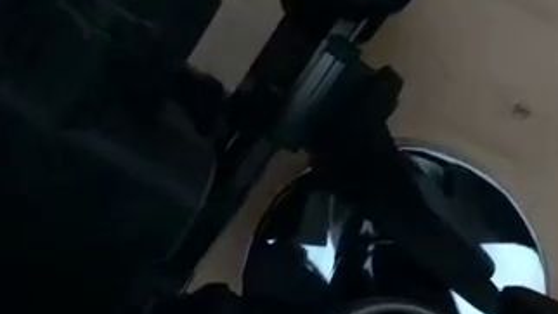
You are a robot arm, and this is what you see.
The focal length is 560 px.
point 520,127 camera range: 179 millimeters
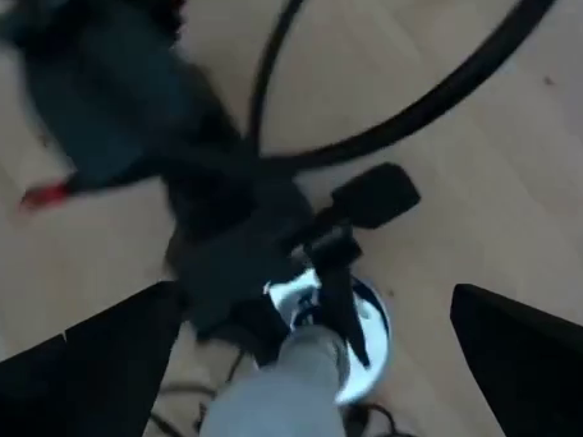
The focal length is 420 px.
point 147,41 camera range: 148 millimeters
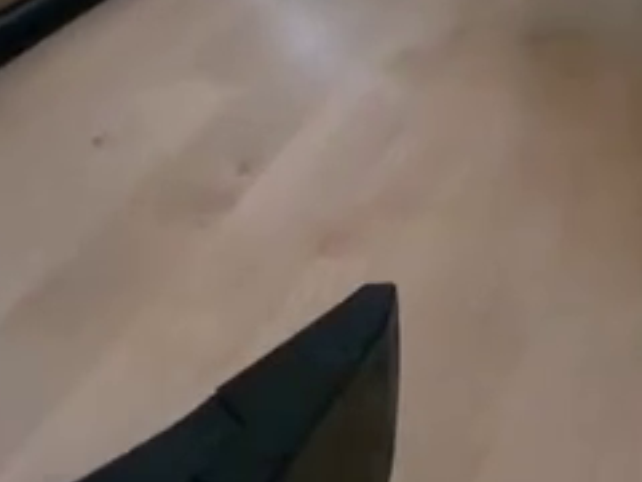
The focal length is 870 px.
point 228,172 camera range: 387 millimeters
